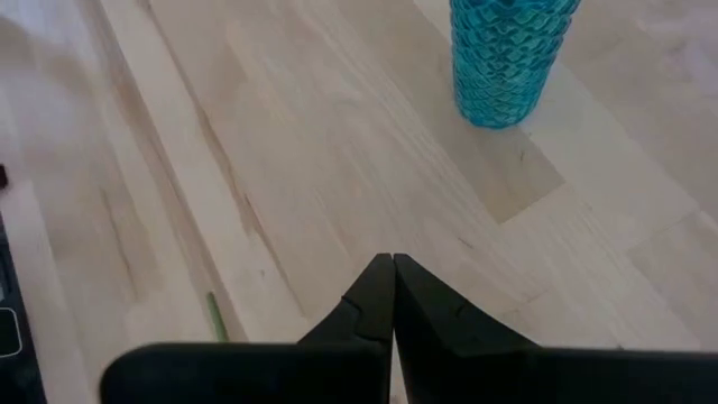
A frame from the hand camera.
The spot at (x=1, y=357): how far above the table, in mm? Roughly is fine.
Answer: about 23 millimeters
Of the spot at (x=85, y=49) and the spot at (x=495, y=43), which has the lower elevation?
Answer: the spot at (x=85, y=49)
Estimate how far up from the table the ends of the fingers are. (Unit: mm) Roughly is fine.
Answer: about 132 millimeters
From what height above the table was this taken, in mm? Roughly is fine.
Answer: about 242 millimeters
